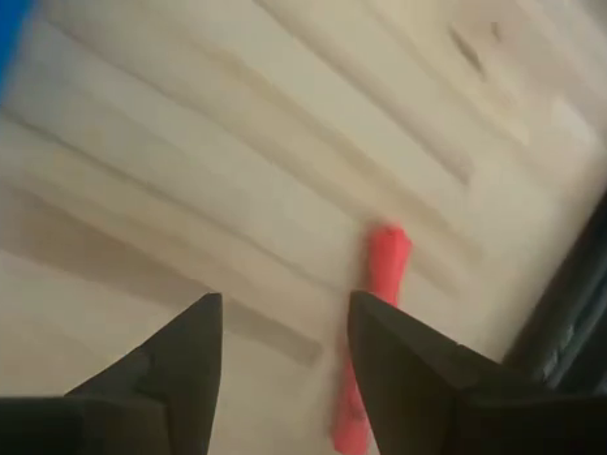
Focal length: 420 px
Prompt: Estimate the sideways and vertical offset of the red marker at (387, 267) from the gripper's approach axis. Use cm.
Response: Move 5.8 centimeters to the right and 3.1 centimeters down.

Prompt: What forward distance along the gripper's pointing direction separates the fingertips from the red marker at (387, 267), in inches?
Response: About 3.7 inches along the axis.

